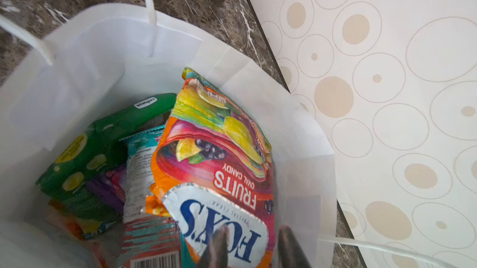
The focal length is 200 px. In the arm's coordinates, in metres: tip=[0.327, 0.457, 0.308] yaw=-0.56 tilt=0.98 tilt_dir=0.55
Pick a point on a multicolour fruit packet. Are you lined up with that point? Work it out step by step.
Multicolour fruit packet: pixel (213, 161)
Spot straight below the gripper: (208, 228)
Gap right in the image ≈ 0.001 m
Gap up in the image ≈ 0.040 m
Image right, in the arm's axes = (cos(yaw), sin(yaw)) = (cos(-0.56), sin(-0.56)) = (0.847, -0.531)
Image up, in the arm's axes = (-sin(yaw), cos(yaw)) = (0.531, 0.847)
Move = gap right * image right + gap up * image up = 0.001 * (0.847, -0.531) + 0.040 * (0.531, 0.847) = (0.022, 0.033) m
Target = tip + move = (0.327, 0.457) + (0.022, 0.033) = (0.349, 0.490) m
Length of the move = sqrt(0.022^2 + 0.033^2) = 0.040 m
Lined up (within 0.02 m)? 0.040 >= 0.02, so no
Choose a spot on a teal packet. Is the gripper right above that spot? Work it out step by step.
Teal packet: pixel (147, 224)
Spot straight below the gripper: (208, 228)
Gap right in the image ≈ -0.027 m
Gap up in the image ≈ 0.000 m
Image right, in the arm's axes = (cos(yaw), sin(yaw)) = (cos(-0.56), sin(-0.56)) = (0.847, -0.531)
Image up, in the arm's axes = (-sin(yaw), cos(yaw)) = (0.531, 0.847)
Move = gap right * image right + gap up * image up = -0.027 * (0.847, -0.531) + 0.000 * (0.531, 0.847) = (-0.023, 0.014) m
Target = tip + move = (0.327, 0.457) + (-0.023, 0.014) = (0.304, 0.471) m
Length of the move = sqrt((-0.023)^2 + 0.014^2) = 0.027 m
Lined up (within 0.02 m)? 0.027 >= 0.02, so no
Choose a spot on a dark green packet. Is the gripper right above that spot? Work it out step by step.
Dark green packet: pixel (87, 158)
Spot straight below the gripper: (208, 228)
Gap right in the image ≈ -0.079 m
Gap up in the image ≈ 0.050 m
Image right, in the arm's axes = (cos(yaw), sin(yaw)) = (cos(-0.56), sin(-0.56)) = (0.847, -0.531)
Image up, in the arm's axes = (-sin(yaw), cos(yaw)) = (0.531, 0.847)
Move = gap right * image right + gap up * image up = -0.079 * (0.847, -0.531) + 0.050 * (0.531, 0.847) = (-0.040, 0.084) m
Target = tip + move = (0.327, 0.457) + (-0.040, 0.084) = (0.287, 0.541) m
Length of the move = sqrt((-0.040)^2 + 0.084^2) = 0.093 m
Lined up (within 0.02 m)? 0.093 >= 0.02, so no
